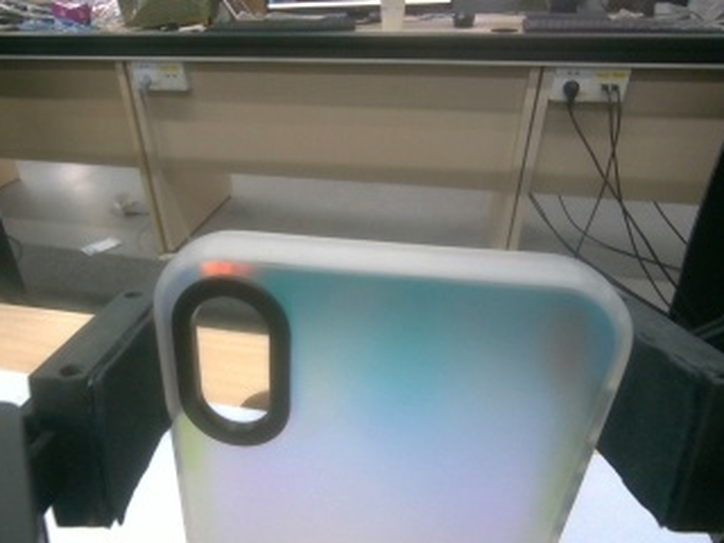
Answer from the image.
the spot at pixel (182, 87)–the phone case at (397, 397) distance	1.6 m
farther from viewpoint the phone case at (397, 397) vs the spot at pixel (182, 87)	the spot at pixel (182, 87)
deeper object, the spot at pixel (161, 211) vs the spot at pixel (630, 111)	the spot at pixel (161, 211)
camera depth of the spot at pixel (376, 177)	1.6 m
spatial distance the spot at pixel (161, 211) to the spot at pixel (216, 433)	1.7 m
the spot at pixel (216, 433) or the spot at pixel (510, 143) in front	the spot at pixel (216, 433)
